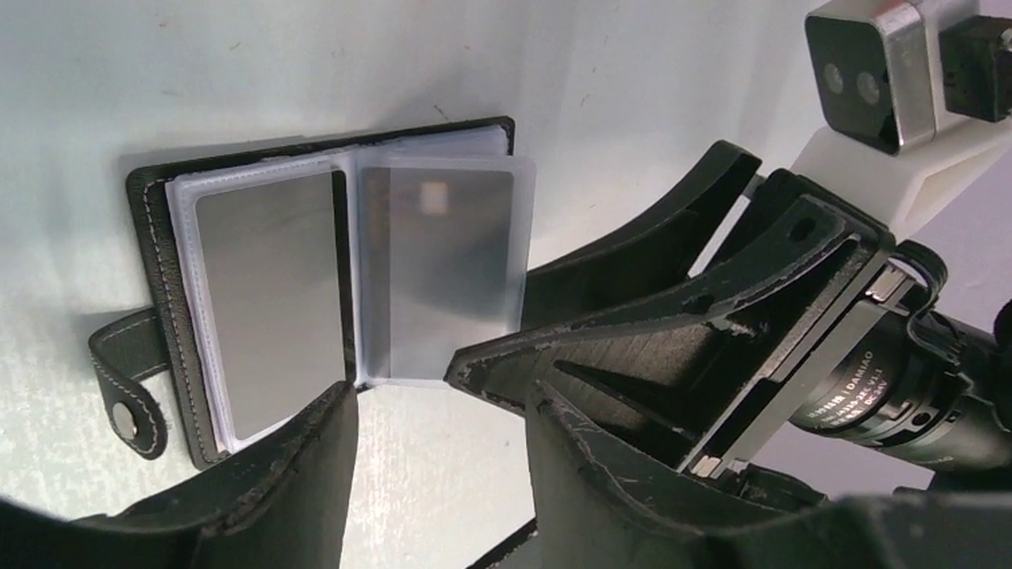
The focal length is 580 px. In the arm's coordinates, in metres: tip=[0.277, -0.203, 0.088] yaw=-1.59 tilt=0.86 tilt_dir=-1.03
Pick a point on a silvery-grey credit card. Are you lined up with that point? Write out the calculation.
Silvery-grey credit card: pixel (273, 302)
Spot straight below the gripper: (287, 306)
Error right in the image: about -0.005 m
Error up in the image: about 0.003 m
Image right, in the arm's axes = (cos(yaw), sin(yaw)) = (cos(-1.59), sin(-1.59)) = (-0.019, -1.000)
Image up, in the arm's axes = (-sin(yaw), cos(yaw)) = (1.000, -0.019)
Move = error right * image right + error up * image up = -0.005 * (-0.019, -1.000) + 0.003 * (1.000, -0.019) = (0.003, 0.005) m
New position = tip + move = (0.277, -0.203) + (0.003, 0.005) = (0.280, -0.198) m
Distance to move = sqrt(0.003^2 + 0.005^2) = 0.006 m
Lined up (within 0.02 m)? 0.006 < 0.02, so yes
